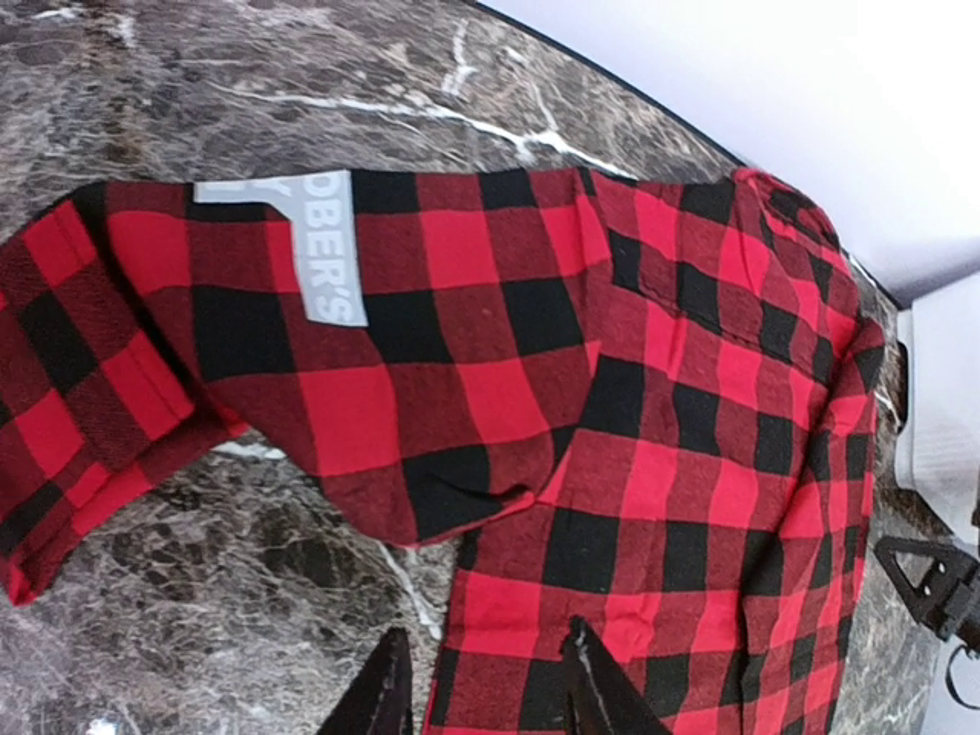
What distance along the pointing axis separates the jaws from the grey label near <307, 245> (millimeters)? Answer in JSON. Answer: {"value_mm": 156}
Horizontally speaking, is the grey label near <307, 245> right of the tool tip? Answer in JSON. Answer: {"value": false}
